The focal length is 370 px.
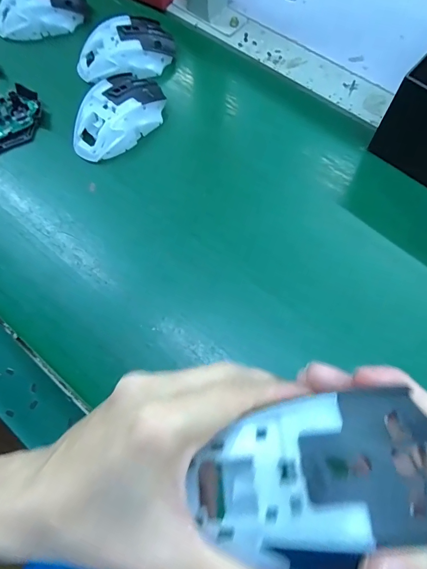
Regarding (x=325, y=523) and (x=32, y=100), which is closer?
(x=325, y=523)

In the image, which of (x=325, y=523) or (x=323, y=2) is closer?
(x=325, y=523)

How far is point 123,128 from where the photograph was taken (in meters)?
0.380

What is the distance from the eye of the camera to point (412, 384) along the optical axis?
16.3 centimetres

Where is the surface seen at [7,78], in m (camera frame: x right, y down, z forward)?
(-0.243, -0.243, 0.432)

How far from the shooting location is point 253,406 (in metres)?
0.155

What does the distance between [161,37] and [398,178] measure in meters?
0.313

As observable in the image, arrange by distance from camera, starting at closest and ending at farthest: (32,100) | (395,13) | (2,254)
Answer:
(2,254) → (32,100) → (395,13)

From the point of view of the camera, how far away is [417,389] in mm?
163

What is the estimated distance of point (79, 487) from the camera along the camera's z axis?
0.147 metres

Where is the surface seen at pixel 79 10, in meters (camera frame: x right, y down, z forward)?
(-0.169, -0.345, 0.461)

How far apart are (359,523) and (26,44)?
58.4cm

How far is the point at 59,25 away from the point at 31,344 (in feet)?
1.307

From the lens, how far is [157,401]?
0.488ft

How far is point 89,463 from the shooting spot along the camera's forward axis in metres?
0.150

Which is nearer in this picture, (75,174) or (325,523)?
(325,523)

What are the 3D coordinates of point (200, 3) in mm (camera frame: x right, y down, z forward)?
(-15, -335, 436)

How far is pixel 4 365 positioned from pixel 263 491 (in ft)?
0.900

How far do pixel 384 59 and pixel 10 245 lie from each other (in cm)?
46.7

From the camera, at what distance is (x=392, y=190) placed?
388 millimetres

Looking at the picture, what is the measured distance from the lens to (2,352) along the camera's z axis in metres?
0.328

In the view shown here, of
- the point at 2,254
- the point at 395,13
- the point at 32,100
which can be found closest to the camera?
the point at 2,254

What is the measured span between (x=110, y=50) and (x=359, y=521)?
47.7 centimetres
